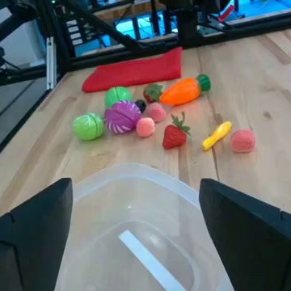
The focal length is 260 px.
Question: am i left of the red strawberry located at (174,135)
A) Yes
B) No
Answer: A) Yes

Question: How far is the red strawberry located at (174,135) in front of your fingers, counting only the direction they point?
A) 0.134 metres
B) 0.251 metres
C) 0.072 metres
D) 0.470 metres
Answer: B) 0.251 metres

